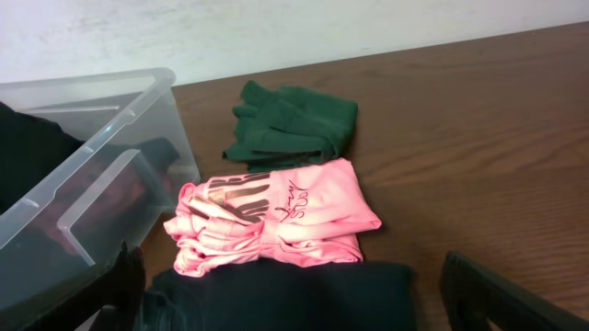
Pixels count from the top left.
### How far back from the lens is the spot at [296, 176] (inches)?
Roughly 11.4 inches.

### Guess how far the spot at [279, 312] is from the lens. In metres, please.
Depth: 0.210 metres.

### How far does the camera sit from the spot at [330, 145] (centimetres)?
Maybe 31.0 centimetres.

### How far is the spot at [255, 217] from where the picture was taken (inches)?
Looks like 10.4 inches.

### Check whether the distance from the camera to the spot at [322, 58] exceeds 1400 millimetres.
No.

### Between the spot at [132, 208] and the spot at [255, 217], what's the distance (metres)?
0.120 metres

